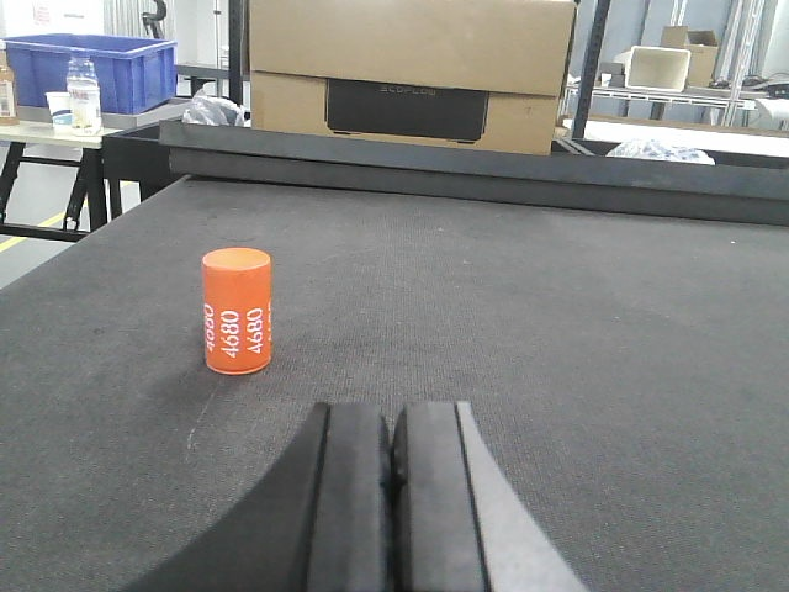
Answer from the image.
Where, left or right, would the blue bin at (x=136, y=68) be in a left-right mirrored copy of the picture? right
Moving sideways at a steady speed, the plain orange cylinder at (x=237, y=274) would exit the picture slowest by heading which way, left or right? right
